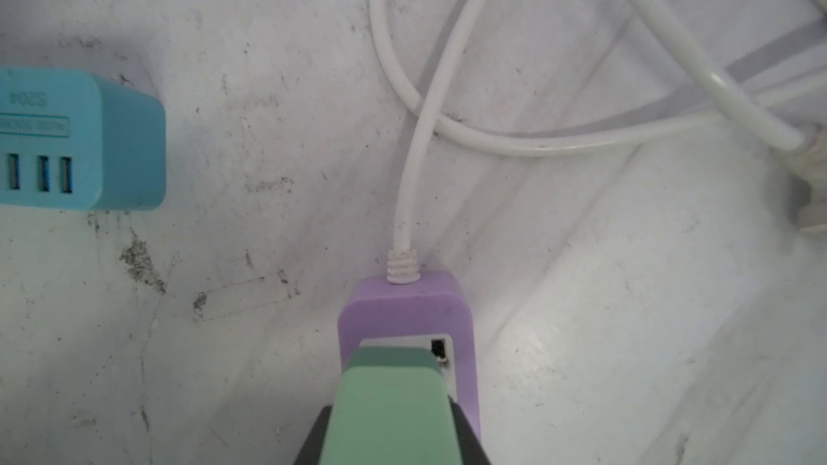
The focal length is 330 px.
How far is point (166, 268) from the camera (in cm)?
15.5
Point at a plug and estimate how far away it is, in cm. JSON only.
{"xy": [391, 436], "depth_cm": 6.5}
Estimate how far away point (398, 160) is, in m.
0.142
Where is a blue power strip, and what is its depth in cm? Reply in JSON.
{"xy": [45, 140], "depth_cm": 12.2}
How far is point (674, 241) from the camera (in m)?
0.135
